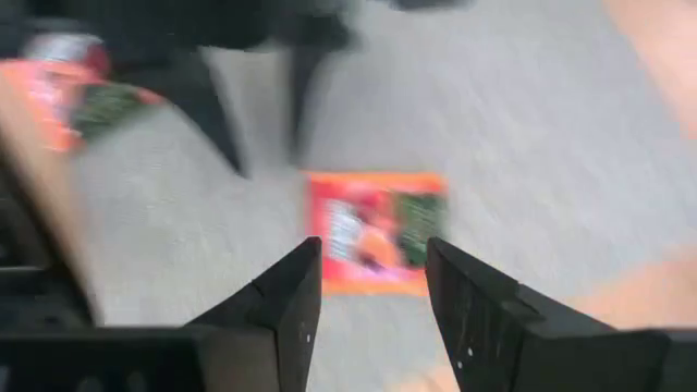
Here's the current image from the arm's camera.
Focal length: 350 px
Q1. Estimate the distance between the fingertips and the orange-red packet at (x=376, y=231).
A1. 4 inches

